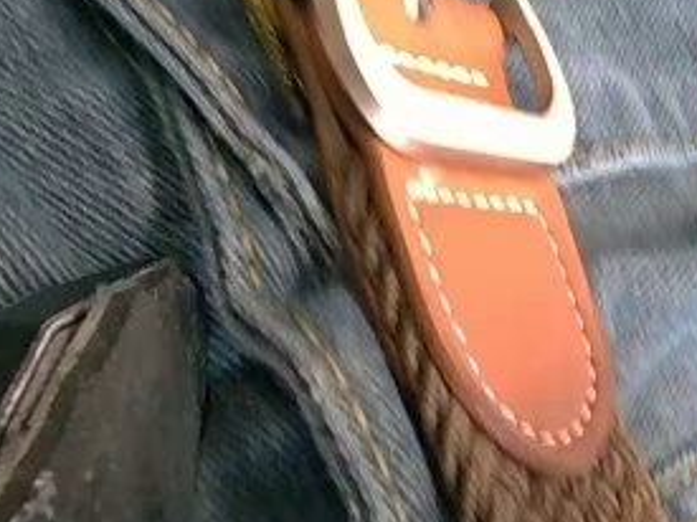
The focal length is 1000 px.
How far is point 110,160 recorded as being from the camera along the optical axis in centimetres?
10.1

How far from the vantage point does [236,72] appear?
0.106 metres

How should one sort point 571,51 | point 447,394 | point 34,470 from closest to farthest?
point 34,470 < point 447,394 < point 571,51

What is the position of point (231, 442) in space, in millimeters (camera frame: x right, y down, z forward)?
(-11, 18, 99)

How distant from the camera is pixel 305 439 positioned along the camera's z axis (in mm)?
98

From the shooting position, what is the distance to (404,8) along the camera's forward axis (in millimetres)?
109

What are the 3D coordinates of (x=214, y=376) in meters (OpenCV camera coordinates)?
(-0.013, 0.012, 0.101)

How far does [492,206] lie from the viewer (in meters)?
0.108

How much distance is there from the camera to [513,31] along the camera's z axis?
0.127m

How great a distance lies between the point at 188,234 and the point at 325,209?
0.014m

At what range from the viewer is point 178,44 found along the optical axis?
0.104 meters

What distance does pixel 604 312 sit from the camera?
13.1cm

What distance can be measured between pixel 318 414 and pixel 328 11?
0.130 feet

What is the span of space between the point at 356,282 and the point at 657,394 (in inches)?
2.07

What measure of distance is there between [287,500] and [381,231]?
0.028m

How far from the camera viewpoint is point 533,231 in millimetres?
110

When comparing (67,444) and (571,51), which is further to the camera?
(571,51)

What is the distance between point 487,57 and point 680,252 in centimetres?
4.7

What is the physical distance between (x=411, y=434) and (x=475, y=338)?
0.038 feet

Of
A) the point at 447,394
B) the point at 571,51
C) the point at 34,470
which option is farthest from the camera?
the point at 571,51

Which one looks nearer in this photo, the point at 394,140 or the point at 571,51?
the point at 394,140

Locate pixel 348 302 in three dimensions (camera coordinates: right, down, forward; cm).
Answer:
(0.0, 0.4, 10.0)
